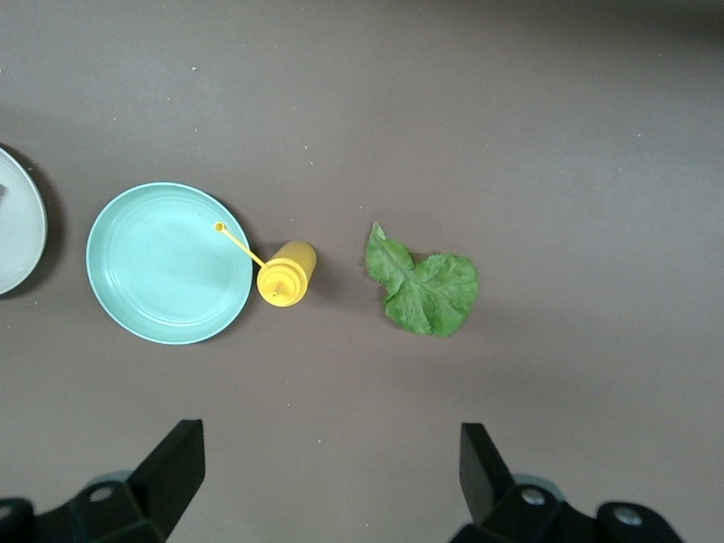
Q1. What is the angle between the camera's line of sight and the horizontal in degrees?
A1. ~79 deg

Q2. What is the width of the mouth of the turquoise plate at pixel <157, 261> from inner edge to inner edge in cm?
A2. ~18 centimeters

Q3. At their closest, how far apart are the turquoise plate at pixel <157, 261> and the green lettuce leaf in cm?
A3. ~14 centimeters

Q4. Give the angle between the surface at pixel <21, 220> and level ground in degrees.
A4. ~10 deg

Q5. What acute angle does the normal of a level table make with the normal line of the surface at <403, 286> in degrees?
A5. ~6 deg

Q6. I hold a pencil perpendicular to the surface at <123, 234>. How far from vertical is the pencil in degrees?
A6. ~17 deg

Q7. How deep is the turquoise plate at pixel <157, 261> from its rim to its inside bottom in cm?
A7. ~2 centimeters

